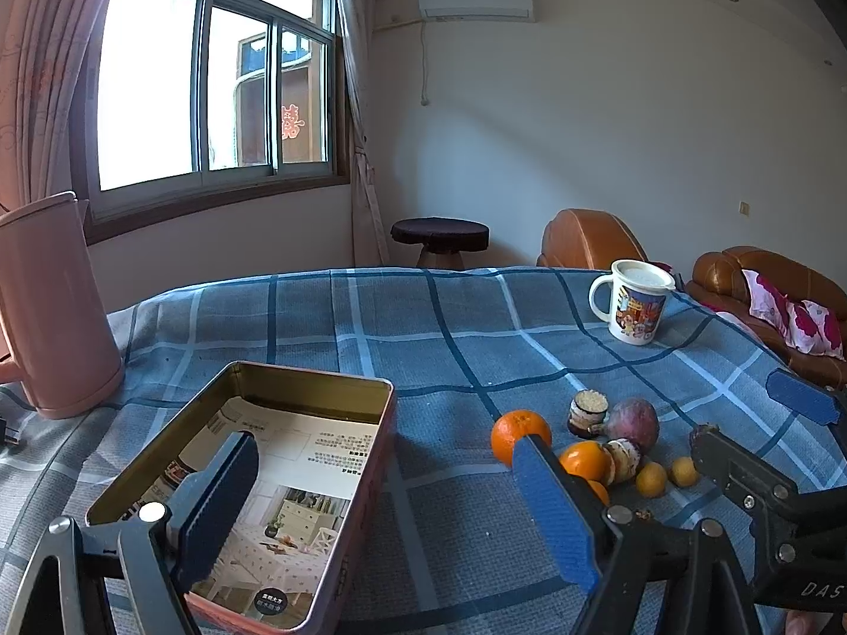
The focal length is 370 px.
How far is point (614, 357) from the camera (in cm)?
39.8
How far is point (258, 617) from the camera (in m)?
0.147
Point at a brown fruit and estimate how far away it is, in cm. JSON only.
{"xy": [651, 478], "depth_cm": 20.1}
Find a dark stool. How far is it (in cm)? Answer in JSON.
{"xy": [440, 238], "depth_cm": 208.5}
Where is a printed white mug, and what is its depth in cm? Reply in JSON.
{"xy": [641, 286], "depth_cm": 38.3}
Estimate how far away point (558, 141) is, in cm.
202.2
